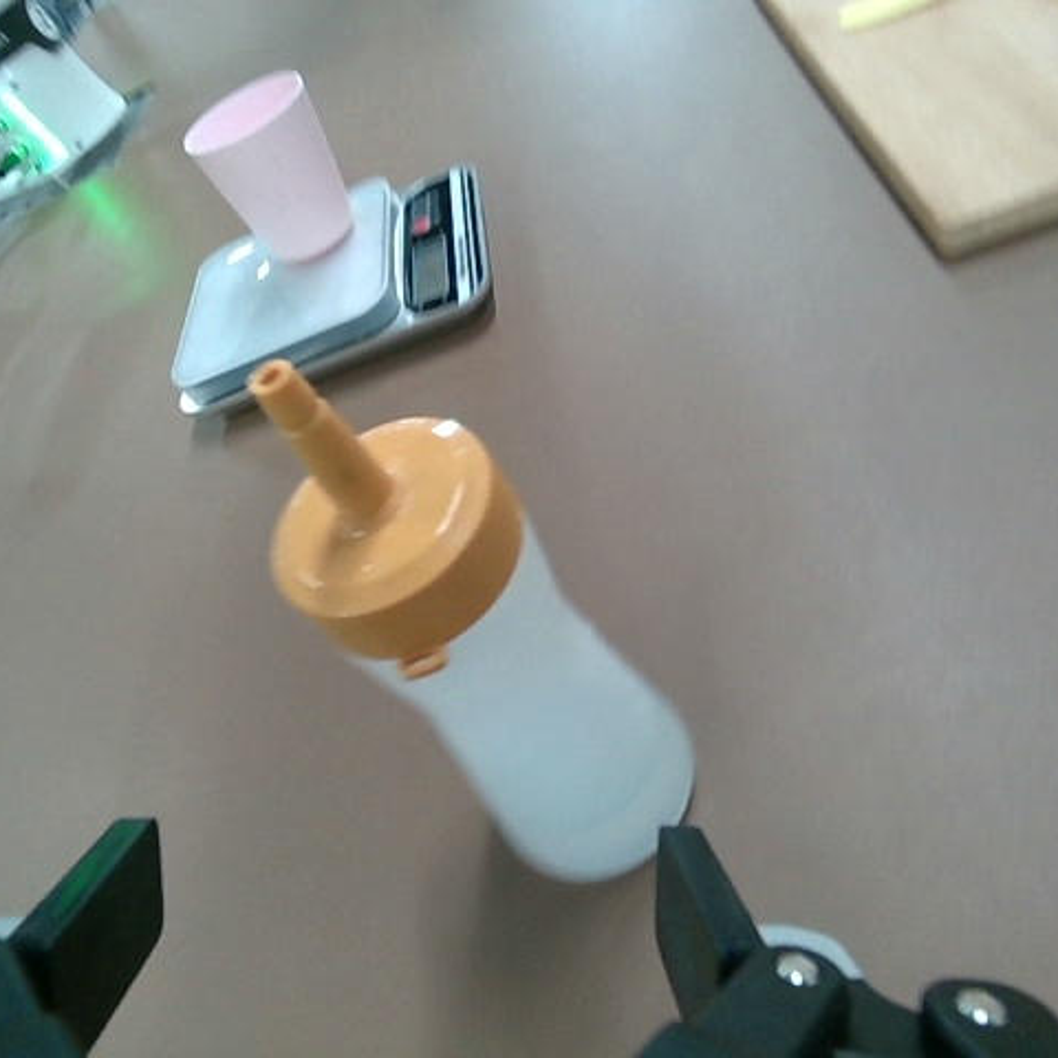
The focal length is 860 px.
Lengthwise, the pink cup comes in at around 102 millimetres.
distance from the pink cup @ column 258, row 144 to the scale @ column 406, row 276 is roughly 105 millimetres
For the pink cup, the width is 63 millimetres.
